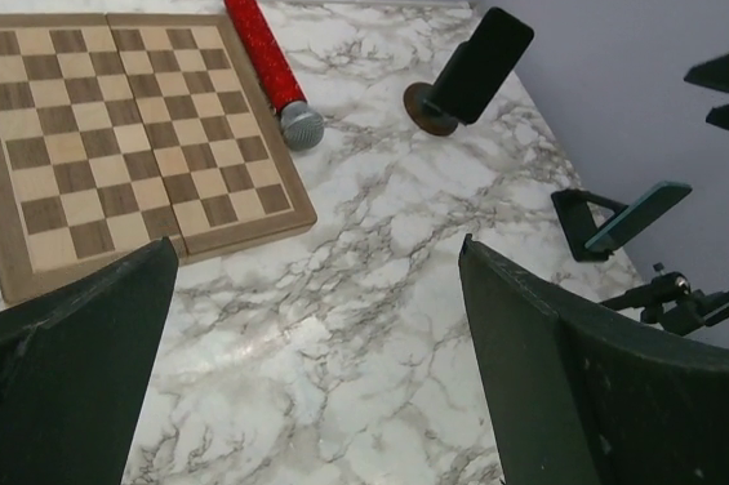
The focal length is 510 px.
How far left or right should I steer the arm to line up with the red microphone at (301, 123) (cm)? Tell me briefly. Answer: 3 cm left or so.
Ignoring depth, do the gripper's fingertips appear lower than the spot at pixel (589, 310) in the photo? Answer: No.
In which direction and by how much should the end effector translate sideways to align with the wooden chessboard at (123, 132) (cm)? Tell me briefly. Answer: 20 cm left, more or less.
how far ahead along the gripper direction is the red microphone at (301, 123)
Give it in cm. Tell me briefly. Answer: Roughly 34 cm.
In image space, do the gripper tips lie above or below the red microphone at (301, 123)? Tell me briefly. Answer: The gripper tips appear below the red microphone at (301, 123) in the image.
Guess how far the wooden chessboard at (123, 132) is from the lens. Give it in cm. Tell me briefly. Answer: Approximately 49 cm.
